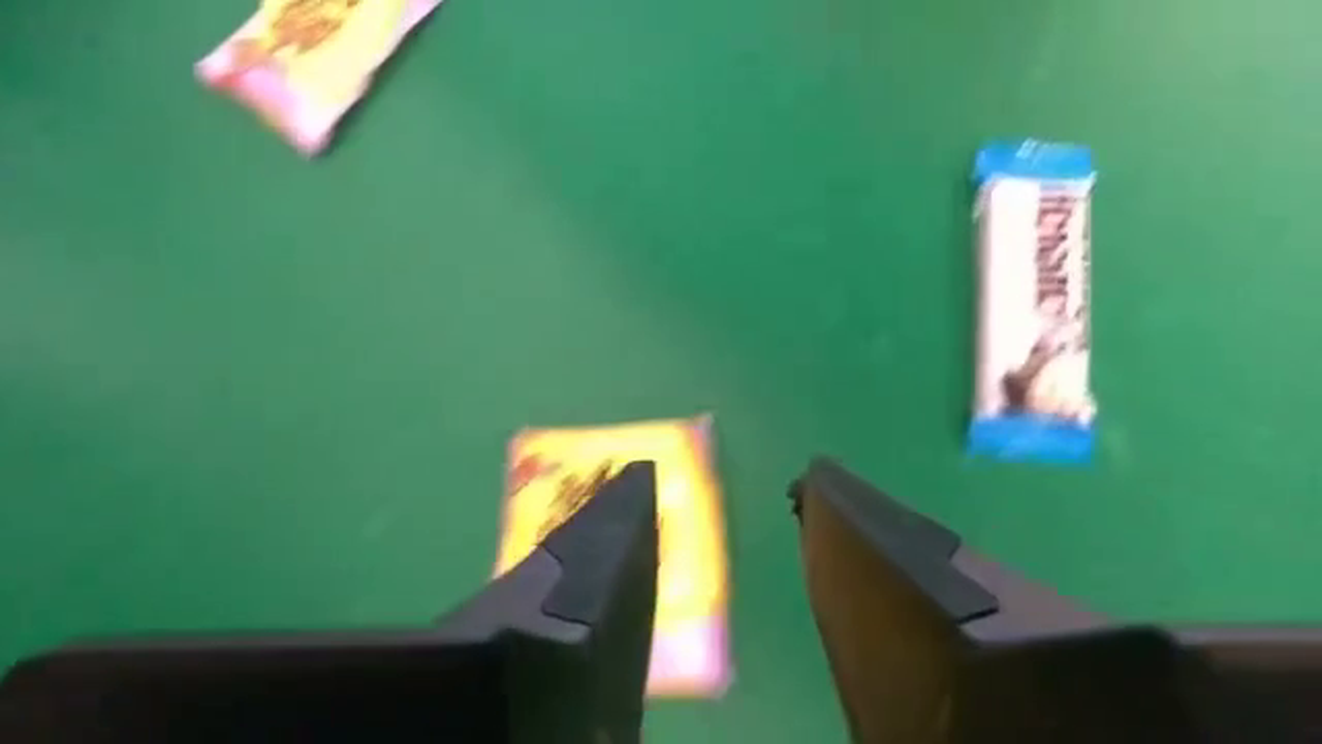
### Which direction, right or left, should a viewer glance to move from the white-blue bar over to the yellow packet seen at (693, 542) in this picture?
left

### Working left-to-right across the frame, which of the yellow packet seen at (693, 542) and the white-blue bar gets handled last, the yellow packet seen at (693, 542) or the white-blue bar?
the white-blue bar

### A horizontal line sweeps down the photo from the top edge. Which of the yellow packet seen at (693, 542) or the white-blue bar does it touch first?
the white-blue bar

